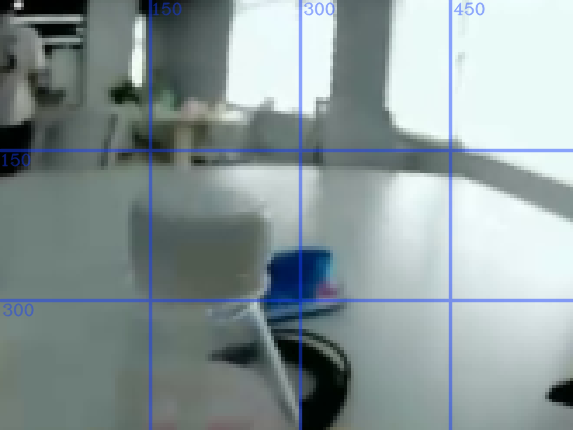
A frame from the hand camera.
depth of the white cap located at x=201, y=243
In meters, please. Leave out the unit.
0.08
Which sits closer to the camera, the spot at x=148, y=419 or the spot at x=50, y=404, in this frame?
spot at x=148, y=419
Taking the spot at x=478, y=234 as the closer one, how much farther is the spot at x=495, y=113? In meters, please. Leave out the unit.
1.24
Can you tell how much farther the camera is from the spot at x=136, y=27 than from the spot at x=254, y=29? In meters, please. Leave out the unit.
1.08
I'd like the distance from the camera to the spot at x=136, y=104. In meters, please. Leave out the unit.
3.31
